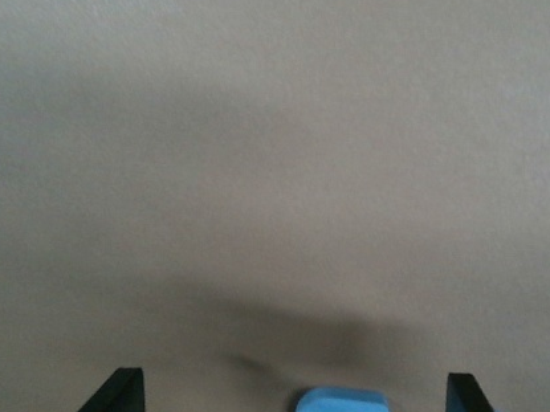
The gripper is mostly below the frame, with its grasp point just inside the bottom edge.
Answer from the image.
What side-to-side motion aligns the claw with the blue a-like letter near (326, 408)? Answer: 1.0 cm to the right
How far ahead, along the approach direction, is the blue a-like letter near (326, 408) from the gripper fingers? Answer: Approx. 1.4 cm
